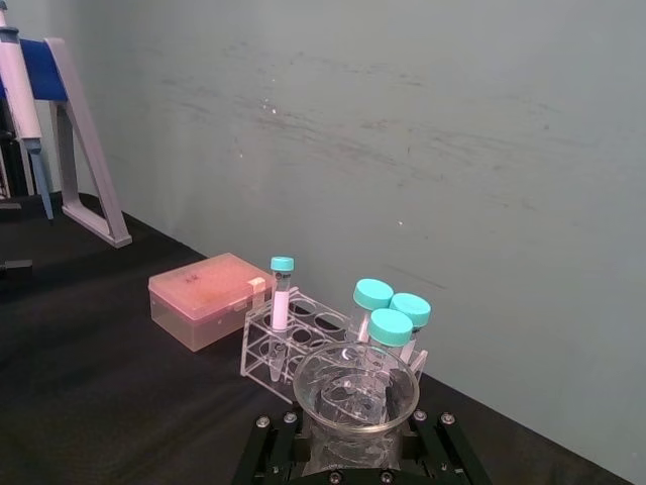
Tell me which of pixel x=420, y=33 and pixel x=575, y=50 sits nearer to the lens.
Pixel x=575, y=50.
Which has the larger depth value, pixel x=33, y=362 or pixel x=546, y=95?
Pixel x=546, y=95.
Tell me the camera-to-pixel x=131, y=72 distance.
105.0 centimetres.
